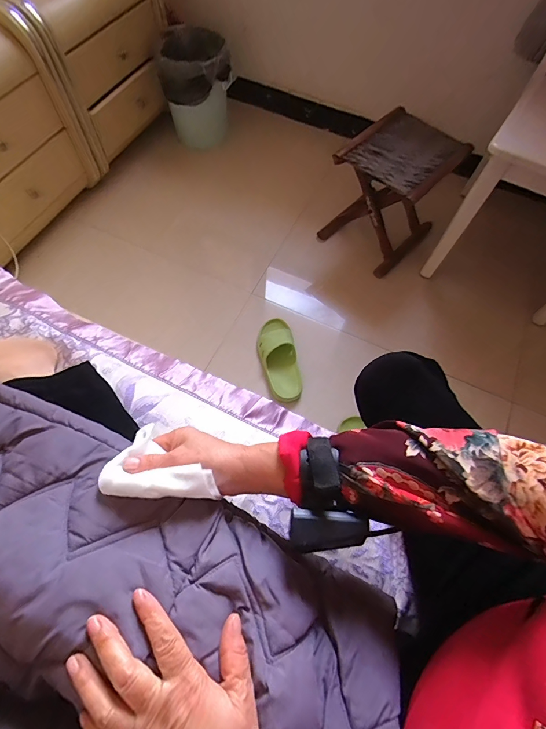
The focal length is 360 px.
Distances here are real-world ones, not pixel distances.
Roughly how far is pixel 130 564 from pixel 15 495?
0.510 feet

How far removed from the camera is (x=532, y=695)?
216 millimetres

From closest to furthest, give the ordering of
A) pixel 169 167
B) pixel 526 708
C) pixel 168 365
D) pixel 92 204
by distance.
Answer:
pixel 526 708 → pixel 168 365 → pixel 92 204 → pixel 169 167

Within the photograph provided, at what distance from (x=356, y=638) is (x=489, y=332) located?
113.7 centimetres

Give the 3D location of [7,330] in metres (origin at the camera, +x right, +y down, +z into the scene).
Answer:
(-0.407, -0.053, 0.558)

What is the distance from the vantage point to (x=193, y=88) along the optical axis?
1122 millimetres

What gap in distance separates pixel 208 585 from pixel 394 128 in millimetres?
1118

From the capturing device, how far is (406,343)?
139.4cm

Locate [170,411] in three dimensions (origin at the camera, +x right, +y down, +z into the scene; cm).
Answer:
(-14.5, 6.6, 51.6)

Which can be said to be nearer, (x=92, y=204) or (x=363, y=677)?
(x=363, y=677)

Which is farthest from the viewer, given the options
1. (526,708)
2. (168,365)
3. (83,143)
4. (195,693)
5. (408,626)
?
(83,143)

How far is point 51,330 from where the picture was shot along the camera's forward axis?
574 millimetres

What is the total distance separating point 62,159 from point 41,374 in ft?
2.807

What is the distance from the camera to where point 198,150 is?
1.355 metres

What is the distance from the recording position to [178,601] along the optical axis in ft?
0.975

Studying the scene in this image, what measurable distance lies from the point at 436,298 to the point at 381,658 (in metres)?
1.065

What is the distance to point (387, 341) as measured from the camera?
139.9cm

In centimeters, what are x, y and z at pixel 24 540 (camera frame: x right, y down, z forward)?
(-21.6, 15.4, 31.9)

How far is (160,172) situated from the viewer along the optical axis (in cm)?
134.3

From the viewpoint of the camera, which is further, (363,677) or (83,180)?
(83,180)

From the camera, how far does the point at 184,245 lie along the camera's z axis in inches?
63.01

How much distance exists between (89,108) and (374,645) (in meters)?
1.340

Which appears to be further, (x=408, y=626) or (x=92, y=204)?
(x=92, y=204)
